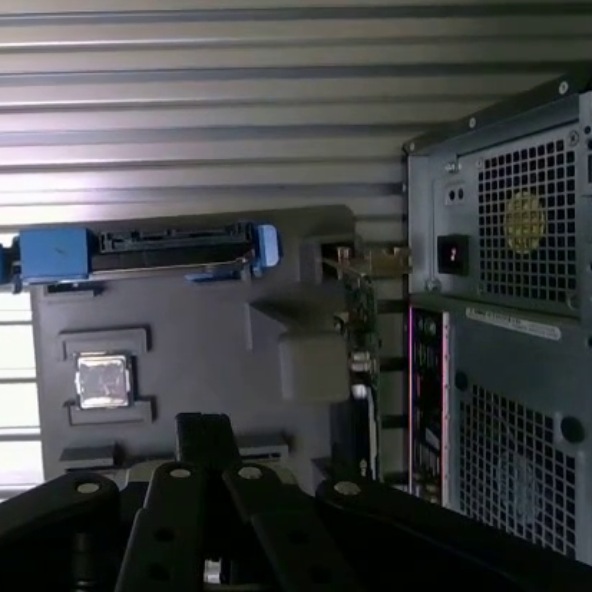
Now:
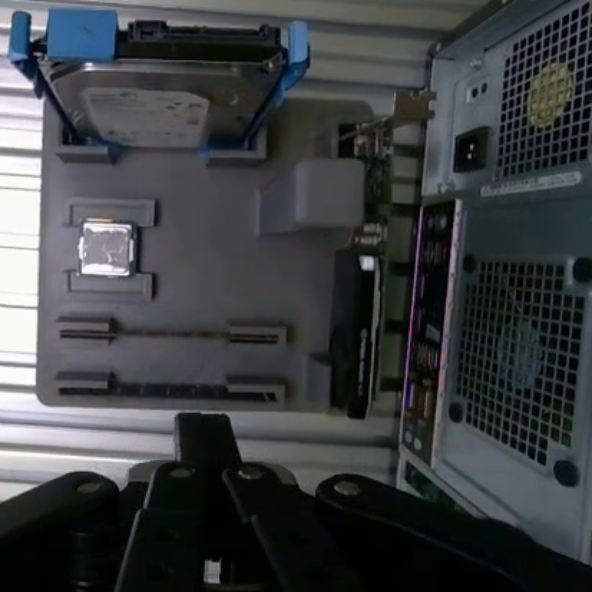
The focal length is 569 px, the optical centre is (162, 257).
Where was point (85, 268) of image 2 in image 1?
[84, 403]
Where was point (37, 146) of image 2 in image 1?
hidden
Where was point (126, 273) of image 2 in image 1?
[125, 403]
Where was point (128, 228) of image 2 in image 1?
[122, 359]
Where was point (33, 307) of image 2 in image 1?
[37, 438]
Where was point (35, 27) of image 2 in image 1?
[10, 164]
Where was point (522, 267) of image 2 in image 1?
[512, 404]
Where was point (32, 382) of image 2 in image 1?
hidden
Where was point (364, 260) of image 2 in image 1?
[357, 388]
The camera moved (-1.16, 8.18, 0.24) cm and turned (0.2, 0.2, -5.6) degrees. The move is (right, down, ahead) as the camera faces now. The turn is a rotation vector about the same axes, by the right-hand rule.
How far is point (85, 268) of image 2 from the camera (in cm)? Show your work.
In image 1: (84, 403)
Lens distortion: small
Without the rotation = (84, 403) rotated by (-0.2, -0.2, 5.6) degrees = (68, 397)
Disparity in y = 397 - 268 = 129 px
Pixels from centre = 397 - 257 = 140 px
Depth = (focal length * move down - pixels from centre * move ahead) / disparity = (569 * 8.18 - 140 * 0.24) / 129 = (4654.42 - 33.6) / 129 = 4620.82 / 129 = 35.8 cm
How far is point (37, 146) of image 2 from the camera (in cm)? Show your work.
In image 1: hidden, so can't triangulate
Depth by eye ≈ 37.5 cm
